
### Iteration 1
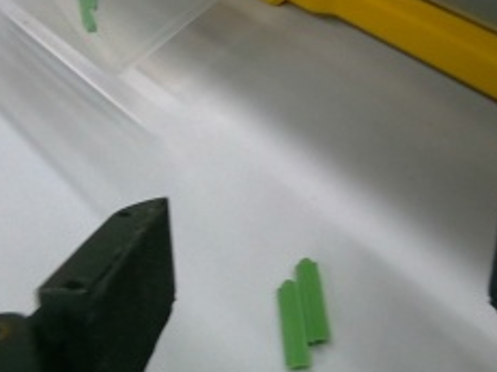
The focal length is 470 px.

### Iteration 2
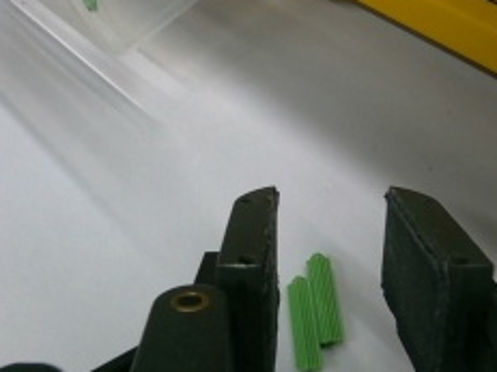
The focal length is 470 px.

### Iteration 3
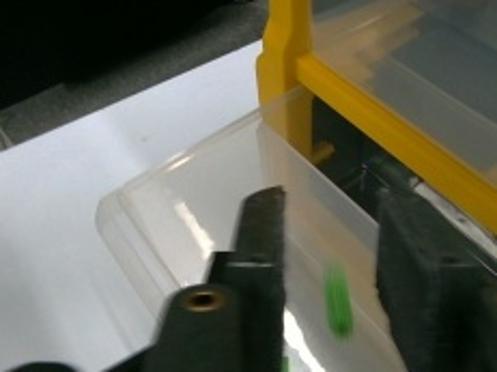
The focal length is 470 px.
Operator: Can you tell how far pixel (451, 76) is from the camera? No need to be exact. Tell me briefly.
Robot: 14 cm.
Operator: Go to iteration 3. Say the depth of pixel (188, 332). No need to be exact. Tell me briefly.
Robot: About 6 cm.
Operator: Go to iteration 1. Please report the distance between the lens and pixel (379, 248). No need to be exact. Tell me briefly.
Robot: 14 cm.
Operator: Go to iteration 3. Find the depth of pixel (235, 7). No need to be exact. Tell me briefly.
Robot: Close to 159 cm.
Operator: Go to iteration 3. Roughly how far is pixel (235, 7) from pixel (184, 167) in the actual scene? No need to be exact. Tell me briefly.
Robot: Around 151 cm, point to point.
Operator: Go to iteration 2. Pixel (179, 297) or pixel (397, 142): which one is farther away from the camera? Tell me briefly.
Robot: Pixel (397, 142).
